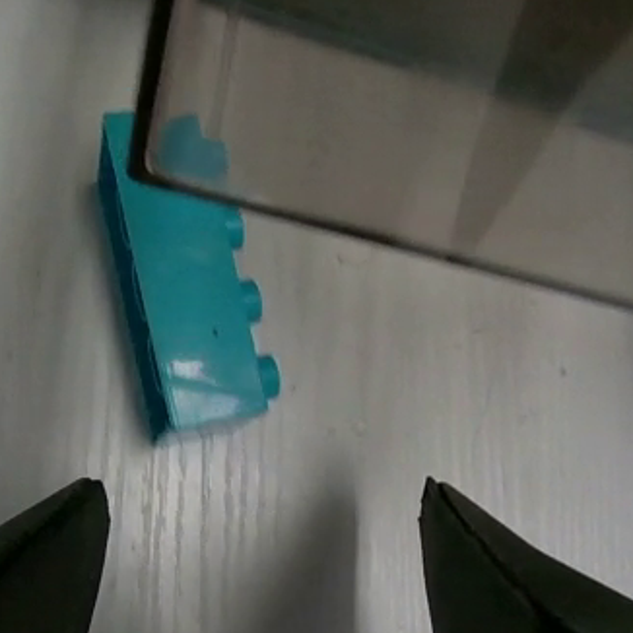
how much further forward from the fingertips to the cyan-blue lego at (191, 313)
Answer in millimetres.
roughly 24 mm
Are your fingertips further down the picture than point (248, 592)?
no
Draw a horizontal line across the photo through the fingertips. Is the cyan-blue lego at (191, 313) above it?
yes
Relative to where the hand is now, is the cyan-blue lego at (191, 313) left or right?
left
